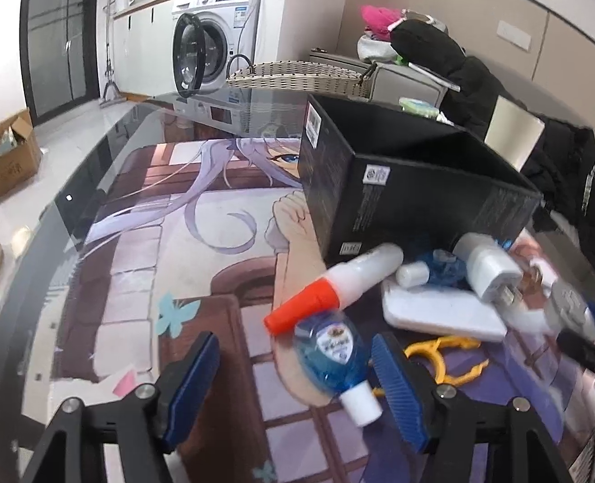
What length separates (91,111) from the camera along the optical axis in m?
1.77

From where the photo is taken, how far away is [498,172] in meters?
0.20

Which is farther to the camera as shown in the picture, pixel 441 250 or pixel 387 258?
pixel 441 250

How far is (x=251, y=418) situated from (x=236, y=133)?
0.990 ft

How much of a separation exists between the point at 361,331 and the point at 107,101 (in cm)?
278.4

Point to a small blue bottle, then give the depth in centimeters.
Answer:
[331, 356], 11.0 centimeters

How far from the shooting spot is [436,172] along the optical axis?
0.438 feet

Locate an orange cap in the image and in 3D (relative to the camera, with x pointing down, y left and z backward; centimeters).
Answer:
(307, 305), at (3.0, -0.5, -12.9)

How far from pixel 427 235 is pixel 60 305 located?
0.778 ft

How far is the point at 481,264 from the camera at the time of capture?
154mm

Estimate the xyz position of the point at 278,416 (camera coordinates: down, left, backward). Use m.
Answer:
(0.075, 0.008, -0.103)

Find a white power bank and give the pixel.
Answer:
(440,315)

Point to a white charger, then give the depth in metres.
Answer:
(487,269), 0.149 metres

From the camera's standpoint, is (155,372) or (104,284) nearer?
(155,372)

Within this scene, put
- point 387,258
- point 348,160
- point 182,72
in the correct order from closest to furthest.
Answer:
point 348,160, point 387,258, point 182,72

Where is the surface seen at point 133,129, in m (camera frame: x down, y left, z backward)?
(-0.163, 0.229, -0.319)

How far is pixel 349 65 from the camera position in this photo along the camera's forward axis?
0.99 m

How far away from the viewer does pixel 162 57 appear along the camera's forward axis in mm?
1421

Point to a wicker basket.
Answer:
(299,74)

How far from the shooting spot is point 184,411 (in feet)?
0.22

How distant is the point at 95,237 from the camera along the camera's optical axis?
163mm
